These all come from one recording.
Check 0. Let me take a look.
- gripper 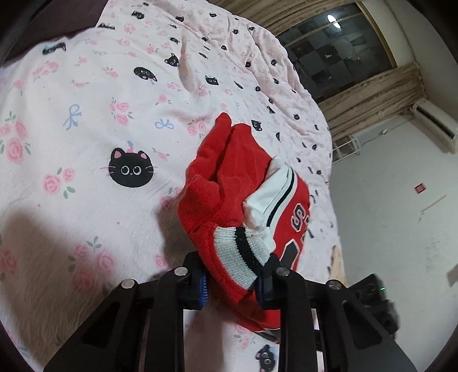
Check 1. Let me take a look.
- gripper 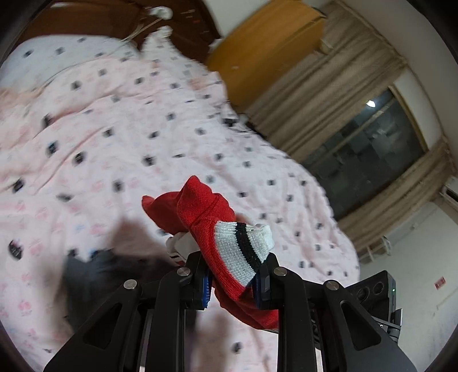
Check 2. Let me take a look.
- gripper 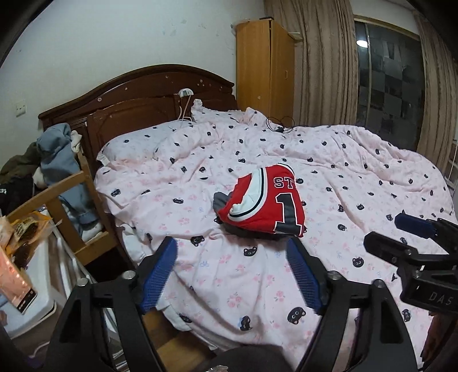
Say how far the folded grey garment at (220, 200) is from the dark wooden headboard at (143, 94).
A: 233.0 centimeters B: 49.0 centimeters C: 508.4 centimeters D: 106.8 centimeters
D: 106.8 centimeters
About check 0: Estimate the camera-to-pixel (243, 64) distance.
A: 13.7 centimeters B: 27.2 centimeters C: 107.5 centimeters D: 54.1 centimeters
D: 54.1 centimeters
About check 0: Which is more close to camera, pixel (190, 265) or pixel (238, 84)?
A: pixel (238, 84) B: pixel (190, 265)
B: pixel (190, 265)
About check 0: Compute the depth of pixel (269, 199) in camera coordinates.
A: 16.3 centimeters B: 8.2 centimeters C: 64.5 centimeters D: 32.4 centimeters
A: 16.3 centimeters
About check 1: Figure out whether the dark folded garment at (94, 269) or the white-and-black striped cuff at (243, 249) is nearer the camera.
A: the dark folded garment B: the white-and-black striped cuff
B: the white-and-black striped cuff
